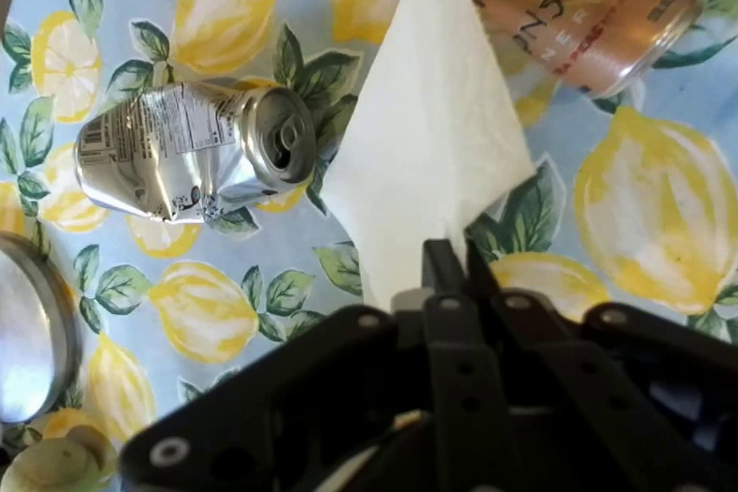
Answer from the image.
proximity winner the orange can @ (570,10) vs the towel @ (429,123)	towel
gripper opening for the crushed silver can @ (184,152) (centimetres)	8.4
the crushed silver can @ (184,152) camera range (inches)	13.7
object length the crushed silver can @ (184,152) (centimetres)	15.1
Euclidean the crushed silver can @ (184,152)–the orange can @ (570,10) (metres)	0.224
